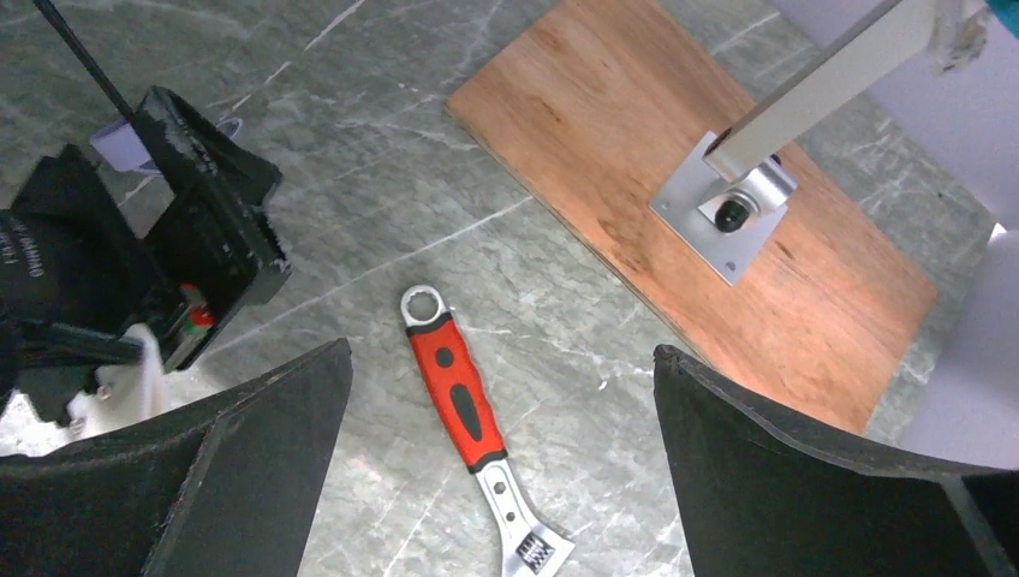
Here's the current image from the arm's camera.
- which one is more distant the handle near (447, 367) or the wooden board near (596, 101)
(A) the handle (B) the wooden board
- B
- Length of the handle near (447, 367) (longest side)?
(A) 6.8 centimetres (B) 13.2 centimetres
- B
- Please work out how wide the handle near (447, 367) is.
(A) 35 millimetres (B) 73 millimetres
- A
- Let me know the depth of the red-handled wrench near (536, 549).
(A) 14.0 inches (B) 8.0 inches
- A
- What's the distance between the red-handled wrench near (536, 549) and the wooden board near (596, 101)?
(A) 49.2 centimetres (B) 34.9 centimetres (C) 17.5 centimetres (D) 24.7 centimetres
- B
